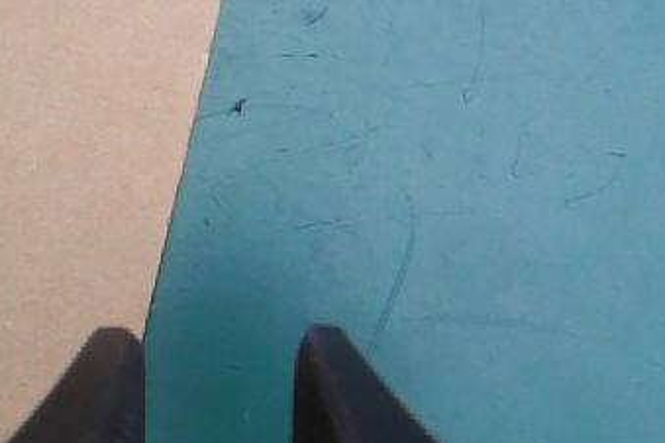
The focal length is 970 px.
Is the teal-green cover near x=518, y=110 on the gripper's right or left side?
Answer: right
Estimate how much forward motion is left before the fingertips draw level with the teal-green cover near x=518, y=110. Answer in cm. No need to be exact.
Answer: 15 cm
